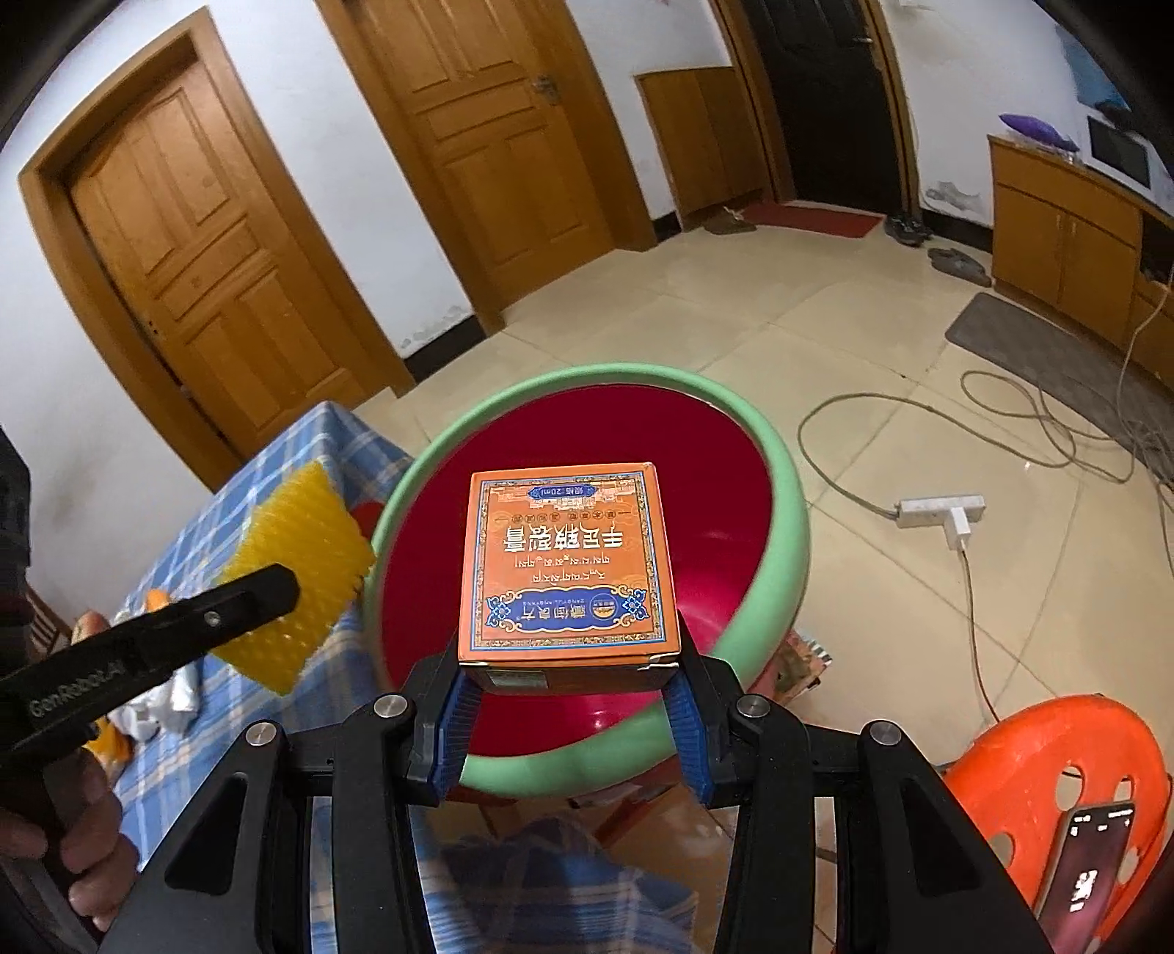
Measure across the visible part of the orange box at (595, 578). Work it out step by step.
True span ≈ 4.3 cm
Edges: (463, 584), (670, 575)
Apparent span = √((670 - 463)² + (584 - 575)²) = 207 px
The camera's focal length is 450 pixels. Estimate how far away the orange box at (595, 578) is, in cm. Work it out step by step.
Depth = focal length · true span / apparent span = 450 · 4.3 / 207 = 9.3 cm
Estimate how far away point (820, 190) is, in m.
1.840
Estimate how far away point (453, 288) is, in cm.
161.9
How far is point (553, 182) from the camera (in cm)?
174.3
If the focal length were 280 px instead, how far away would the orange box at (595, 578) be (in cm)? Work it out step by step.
Depth = focal length · true span / apparent span = 280 · 4.3 / 207 = 5.8 cm
